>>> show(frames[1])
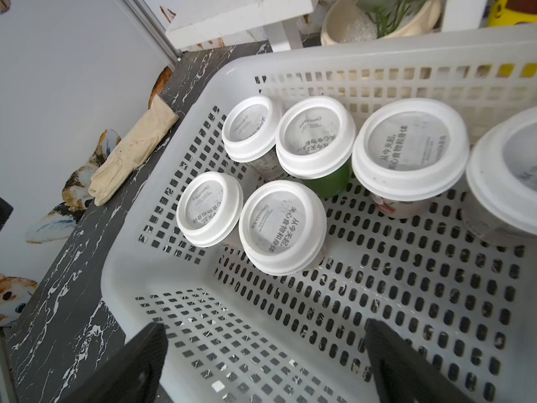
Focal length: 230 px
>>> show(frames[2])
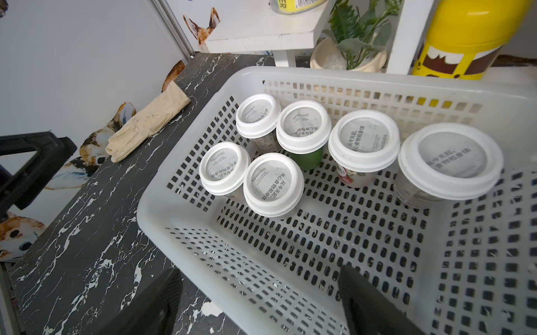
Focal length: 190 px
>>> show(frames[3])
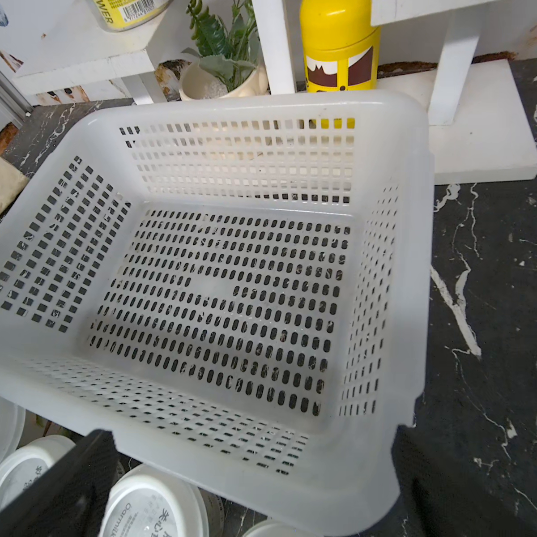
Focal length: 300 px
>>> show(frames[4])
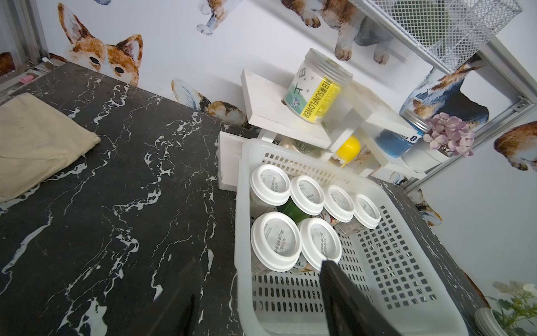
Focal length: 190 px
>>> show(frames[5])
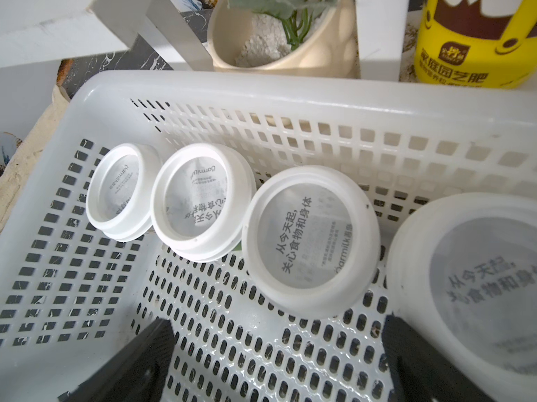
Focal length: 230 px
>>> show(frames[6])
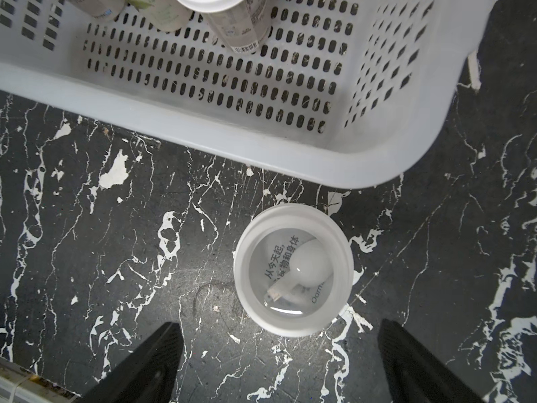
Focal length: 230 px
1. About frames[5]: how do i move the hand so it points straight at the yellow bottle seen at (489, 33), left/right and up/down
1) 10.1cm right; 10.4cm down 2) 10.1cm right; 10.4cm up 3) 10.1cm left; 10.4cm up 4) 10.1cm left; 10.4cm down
2)
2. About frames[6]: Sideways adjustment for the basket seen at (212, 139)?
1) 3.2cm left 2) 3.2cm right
1)
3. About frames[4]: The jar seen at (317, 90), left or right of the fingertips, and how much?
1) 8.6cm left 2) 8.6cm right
2)
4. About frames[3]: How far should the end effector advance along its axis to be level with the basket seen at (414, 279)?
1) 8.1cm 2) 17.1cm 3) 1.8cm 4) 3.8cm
1)
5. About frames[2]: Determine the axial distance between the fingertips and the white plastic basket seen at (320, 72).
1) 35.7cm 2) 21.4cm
2)
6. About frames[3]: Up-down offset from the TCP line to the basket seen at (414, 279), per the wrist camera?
1.3cm up
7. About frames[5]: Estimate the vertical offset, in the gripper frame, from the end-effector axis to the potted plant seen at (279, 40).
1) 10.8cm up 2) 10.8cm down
1)
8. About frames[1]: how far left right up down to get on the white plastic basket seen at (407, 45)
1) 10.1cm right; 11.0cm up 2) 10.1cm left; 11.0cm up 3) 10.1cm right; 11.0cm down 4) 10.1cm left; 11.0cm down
1)
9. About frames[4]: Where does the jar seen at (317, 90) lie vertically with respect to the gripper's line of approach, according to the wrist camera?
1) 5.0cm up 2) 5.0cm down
1)
